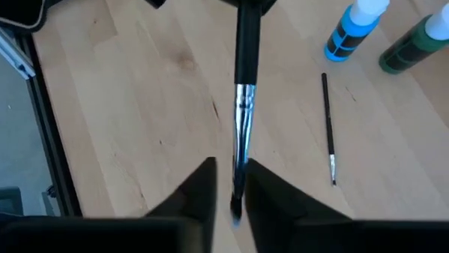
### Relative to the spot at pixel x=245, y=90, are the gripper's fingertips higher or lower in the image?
lower

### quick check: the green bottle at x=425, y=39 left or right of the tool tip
right

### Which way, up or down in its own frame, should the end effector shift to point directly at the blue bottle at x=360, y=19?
up

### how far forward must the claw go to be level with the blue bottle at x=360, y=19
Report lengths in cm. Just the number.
15.9

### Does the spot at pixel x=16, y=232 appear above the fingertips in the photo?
no

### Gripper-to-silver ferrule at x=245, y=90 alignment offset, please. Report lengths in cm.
right 0.2 and up 3.8

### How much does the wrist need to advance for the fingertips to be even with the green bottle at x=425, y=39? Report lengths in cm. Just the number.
15.3

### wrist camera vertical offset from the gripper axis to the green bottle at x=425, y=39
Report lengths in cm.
up 5.3

